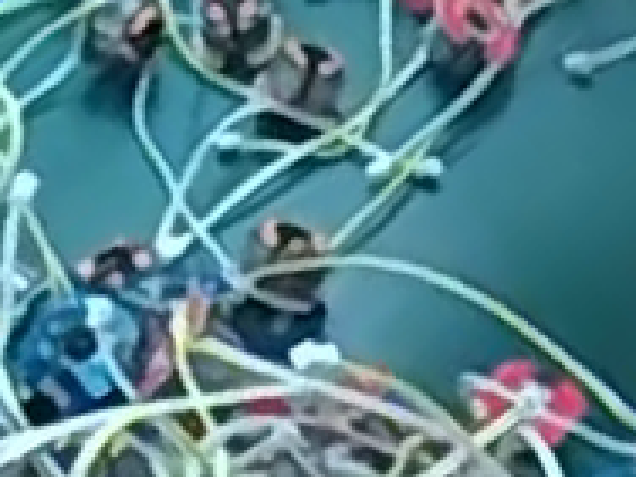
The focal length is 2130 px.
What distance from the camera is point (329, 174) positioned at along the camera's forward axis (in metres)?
0.456

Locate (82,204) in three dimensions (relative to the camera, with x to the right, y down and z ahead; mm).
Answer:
(-50, -7, 462)

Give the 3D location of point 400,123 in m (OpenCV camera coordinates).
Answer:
(0.018, -0.025, 0.468)

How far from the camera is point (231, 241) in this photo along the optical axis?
1.449 ft

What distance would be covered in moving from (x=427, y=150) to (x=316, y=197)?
0.027 m

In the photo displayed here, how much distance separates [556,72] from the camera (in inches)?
19.18

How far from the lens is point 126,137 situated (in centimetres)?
46.8

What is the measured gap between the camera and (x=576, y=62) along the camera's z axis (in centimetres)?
48.6

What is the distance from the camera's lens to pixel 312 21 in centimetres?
50.5

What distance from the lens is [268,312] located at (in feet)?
1.372

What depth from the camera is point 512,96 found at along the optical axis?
19.09 inches

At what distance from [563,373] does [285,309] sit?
6.0 centimetres

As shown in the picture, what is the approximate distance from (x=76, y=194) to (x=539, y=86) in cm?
10.8

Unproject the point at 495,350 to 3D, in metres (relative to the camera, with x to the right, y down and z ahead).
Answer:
(0.033, 0.021, 0.396)

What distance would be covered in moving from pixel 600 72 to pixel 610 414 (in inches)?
4.84

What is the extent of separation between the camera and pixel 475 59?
47.5 cm
